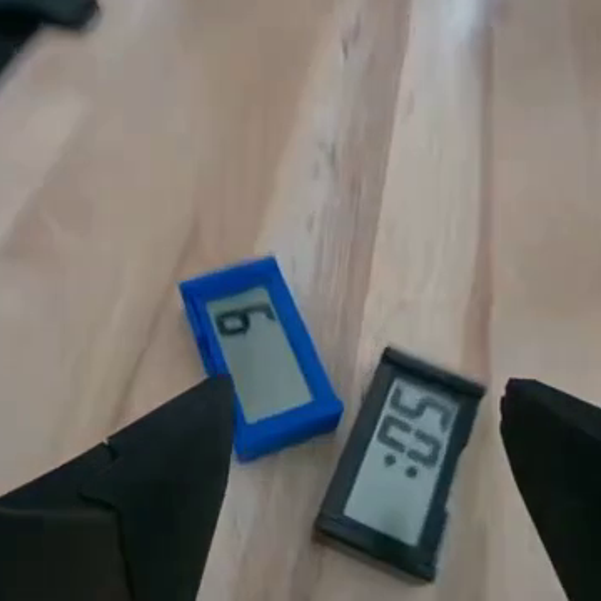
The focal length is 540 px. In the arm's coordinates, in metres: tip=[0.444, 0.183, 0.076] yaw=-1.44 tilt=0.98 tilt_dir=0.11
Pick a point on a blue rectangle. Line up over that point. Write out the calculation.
Blue rectangle: at (286, 428)
Where the gripper would land: (341, 484)
Error right in the picture ≈ -0.016 m
Error up in the picture ≈ 0.013 m
Picture right, in the arm's axes = (cos(yaw), sin(yaw)) = (cos(-1.44), sin(-1.44)) = (0.130, -0.991)
Picture up, in the arm's axes = (-sin(yaw), cos(yaw)) = (0.991, 0.130)
Move = error right × picture right + error up × picture up = -0.016 × (0.130, -0.991) + 0.013 × (0.991, 0.130) = (0.011, 0.018) m
New position = tip + move = (0.444, 0.183) + (0.011, 0.018) = (0.455, 0.201) m
Distance to move = √(0.011² + 0.018²) = 0.021 m
Lined up before the move (within 0.02 m)? 0.021 ≥ 0.02, so no
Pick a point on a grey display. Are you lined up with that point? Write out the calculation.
Grey display: at (256, 349)
Where the gripper would land: (341, 484)
Error right in the picture ≈ -0.027 m
Error up in the picture ≈ 0.039 m
Picture right, in the arm's axes = (cos(yaw), sin(yaw)) = (cos(-1.44), sin(-1.44)) = (0.130, -0.991)
Picture up, in the arm's axes = (-sin(yaw), cos(yaw)) = (0.991, 0.130)
Move = error right × picture right + error up × picture up = -0.027 × (0.130, -0.991) + 0.039 × (0.991, 0.130) = (0.035, 0.032) m
New position = tip + move = (0.444, 0.183) + (0.035, 0.032) = (0.479, 0.215) m
Distance to move = √(0.035² + 0.032²) = 0.047 m
Lined up (within 0.02 m)? 0.047 ≥ 0.02, so no
